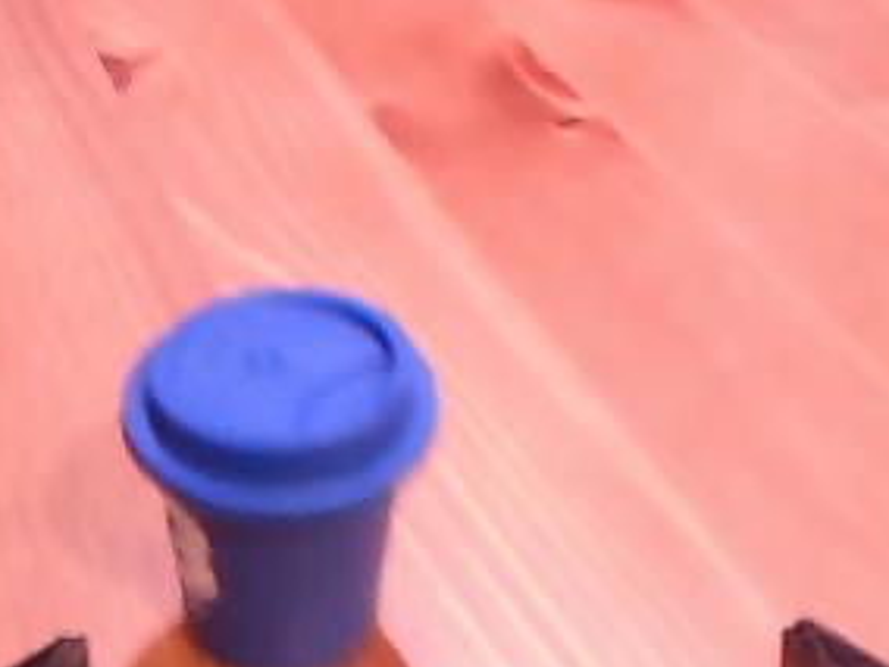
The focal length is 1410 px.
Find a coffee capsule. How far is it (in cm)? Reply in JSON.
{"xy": [273, 480], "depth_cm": 15.2}
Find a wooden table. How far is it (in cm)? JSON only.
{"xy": [771, 158], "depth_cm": 28.5}
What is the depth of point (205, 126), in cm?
28.7
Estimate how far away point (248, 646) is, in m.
0.173
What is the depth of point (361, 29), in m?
0.324
